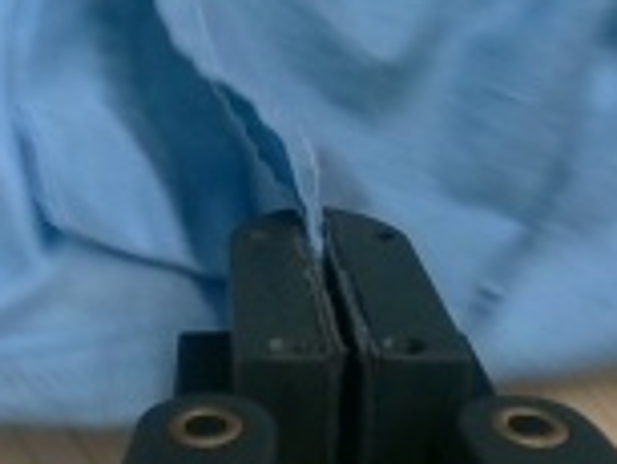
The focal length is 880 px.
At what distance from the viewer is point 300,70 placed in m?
0.125

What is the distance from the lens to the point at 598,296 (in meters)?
0.117

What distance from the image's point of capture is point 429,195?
0.403 ft

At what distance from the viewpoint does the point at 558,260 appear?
0.119 metres

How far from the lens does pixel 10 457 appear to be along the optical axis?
115mm

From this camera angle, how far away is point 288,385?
3.01 inches

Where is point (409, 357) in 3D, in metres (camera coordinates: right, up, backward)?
(0.008, -0.011, -0.076)

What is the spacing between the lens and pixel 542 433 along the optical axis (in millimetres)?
74

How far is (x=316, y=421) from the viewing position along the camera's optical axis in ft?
0.252

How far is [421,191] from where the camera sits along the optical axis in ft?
0.402
